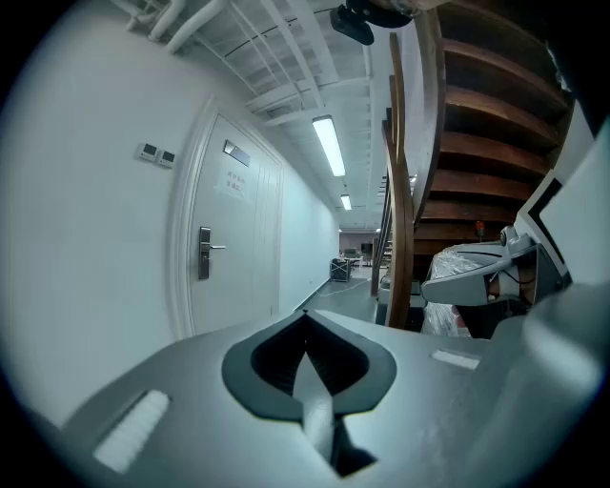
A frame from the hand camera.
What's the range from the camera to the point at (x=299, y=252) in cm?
211 centimetres
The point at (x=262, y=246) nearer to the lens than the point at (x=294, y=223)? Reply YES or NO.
YES
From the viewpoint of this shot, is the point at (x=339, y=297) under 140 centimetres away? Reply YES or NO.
NO
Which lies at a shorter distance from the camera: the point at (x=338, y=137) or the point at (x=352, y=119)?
the point at (x=352, y=119)
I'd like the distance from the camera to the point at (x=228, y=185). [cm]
94 centimetres
